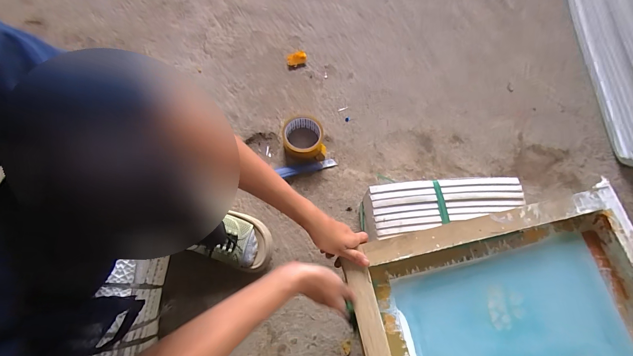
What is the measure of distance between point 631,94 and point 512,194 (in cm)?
50.7

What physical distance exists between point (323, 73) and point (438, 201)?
43.4cm

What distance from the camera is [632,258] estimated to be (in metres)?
0.459

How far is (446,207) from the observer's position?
51.5 centimetres

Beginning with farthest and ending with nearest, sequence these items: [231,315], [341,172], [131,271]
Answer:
[341,172] → [131,271] → [231,315]

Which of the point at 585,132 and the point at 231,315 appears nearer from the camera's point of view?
the point at 231,315

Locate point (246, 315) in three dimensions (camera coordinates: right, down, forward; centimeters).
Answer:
(-8.0, 15.8, 33.6)

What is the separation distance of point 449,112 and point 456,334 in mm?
481

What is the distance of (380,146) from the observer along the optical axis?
69.9cm

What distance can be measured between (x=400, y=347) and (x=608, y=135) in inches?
28.80

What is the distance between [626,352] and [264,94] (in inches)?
31.82

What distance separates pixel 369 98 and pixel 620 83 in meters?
0.648

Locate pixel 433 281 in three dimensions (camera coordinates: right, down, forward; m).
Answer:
(0.189, 0.169, 0.475)

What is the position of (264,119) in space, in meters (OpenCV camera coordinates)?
(-0.125, -0.142, 0.710)

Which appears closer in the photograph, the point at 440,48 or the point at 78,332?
the point at 78,332

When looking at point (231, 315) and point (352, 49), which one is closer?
point (231, 315)

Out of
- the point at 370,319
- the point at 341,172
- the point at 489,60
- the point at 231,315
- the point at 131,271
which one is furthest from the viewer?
the point at 489,60

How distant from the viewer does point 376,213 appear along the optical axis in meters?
0.507

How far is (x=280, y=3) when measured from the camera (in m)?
0.803

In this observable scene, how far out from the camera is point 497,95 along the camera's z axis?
28.36 inches

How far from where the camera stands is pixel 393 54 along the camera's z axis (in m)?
0.739

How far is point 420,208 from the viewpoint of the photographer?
0.512 meters

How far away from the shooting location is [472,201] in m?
0.518
